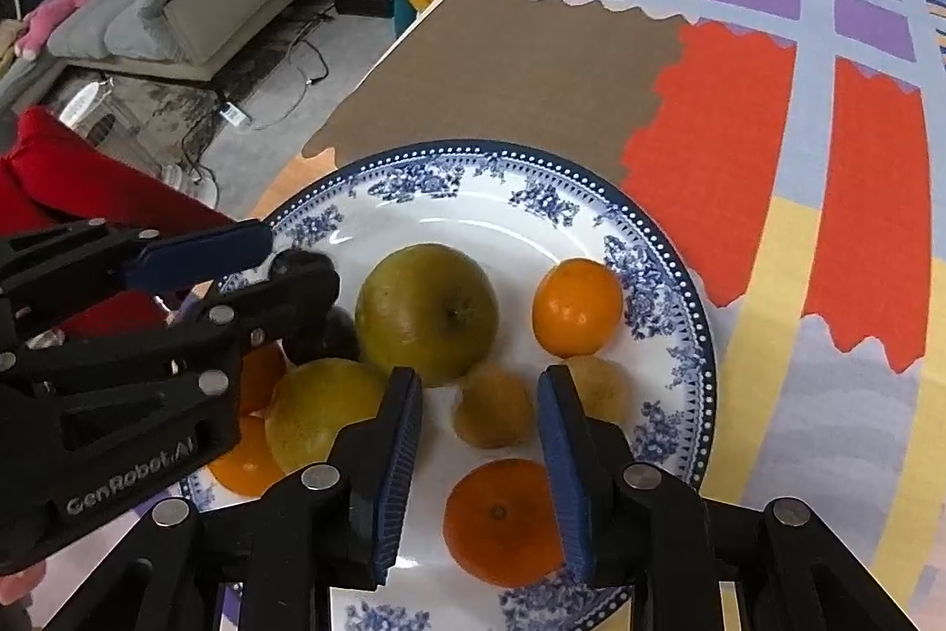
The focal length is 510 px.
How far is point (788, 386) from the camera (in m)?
0.15
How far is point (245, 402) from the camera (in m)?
0.17
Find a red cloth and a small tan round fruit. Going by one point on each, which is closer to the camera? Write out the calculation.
Red cloth: at (52, 177), depth ≈ 29.8 cm
Small tan round fruit: at (496, 407), depth ≈ 15.1 cm
Depths: 15.1 < 29.8
Closer: small tan round fruit
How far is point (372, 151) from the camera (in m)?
0.26
